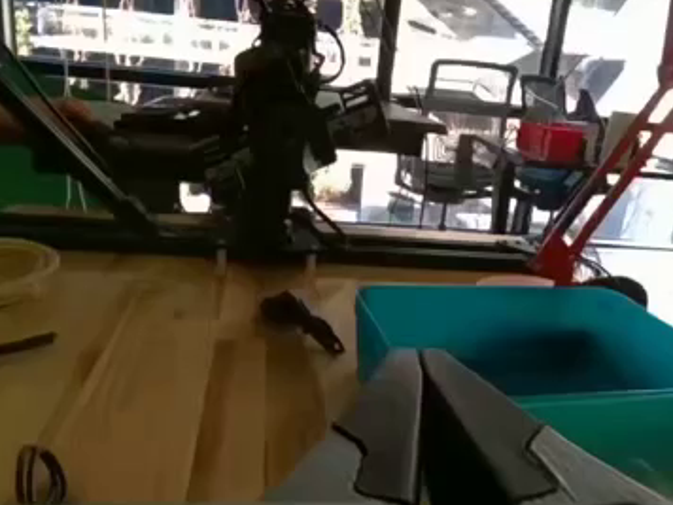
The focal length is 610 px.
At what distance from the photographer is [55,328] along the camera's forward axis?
546 millimetres

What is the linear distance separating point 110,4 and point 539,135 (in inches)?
90.67

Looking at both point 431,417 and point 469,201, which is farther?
point 469,201

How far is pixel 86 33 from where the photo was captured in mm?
3309

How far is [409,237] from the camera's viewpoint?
87.1 centimetres

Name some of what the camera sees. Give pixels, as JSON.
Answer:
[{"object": "small black cable", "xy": [299, 313]}]

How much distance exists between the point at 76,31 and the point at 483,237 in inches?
121.45

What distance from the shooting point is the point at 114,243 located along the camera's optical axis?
752mm

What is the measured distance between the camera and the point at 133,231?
763mm

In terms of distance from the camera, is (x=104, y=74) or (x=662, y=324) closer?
(x=662, y=324)

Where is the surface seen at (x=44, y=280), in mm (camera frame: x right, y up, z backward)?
(-288, -28, -617)

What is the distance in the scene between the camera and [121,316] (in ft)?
1.90

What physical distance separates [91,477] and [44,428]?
6.4 centimetres

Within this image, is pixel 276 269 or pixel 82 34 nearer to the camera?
pixel 276 269

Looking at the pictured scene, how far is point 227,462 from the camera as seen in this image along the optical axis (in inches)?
15.30

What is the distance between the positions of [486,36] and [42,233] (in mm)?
3314

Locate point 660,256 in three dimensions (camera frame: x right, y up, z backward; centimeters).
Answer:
(211.2, -2.5, -387.1)

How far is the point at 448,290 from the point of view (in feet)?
1.75
